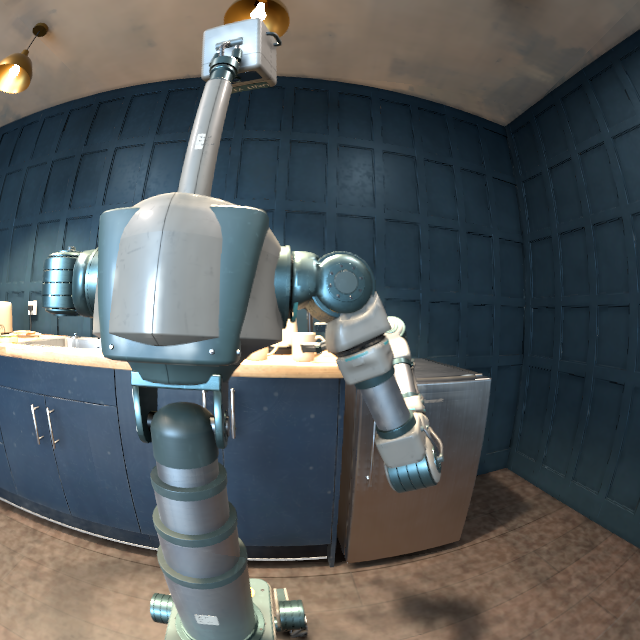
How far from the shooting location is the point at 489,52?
3.560ft

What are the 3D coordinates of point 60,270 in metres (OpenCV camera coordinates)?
(-0.405, -0.077, 0.356)

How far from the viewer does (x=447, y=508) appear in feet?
3.452

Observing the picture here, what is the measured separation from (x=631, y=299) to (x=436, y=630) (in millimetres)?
1650

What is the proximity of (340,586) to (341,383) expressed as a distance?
852 millimetres

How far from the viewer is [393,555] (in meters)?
1.023

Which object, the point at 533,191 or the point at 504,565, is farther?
the point at 533,191

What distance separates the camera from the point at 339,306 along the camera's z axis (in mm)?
431

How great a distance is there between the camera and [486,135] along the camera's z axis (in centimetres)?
175.4

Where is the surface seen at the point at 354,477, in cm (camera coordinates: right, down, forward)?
(12.3, 56.3, 99.9)

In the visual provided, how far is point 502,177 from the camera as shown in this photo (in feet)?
5.748

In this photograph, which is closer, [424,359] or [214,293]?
[214,293]

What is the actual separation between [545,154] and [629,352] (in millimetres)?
1339

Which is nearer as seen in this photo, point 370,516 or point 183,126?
point 370,516

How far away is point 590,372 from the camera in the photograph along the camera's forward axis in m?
1.202

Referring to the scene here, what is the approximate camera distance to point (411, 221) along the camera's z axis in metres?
1.649

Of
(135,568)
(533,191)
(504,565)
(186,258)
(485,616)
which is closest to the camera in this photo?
(186,258)

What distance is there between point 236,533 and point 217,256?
43.1 centimetres

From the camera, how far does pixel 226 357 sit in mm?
332

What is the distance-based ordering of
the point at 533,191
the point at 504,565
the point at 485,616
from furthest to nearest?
the point at 533,191, the point at 504,565, the point at 485,616

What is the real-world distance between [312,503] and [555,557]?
1.194 metres

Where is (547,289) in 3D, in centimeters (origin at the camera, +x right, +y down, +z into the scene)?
(144.7, -19.4, 158.1)

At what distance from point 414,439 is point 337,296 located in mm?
257
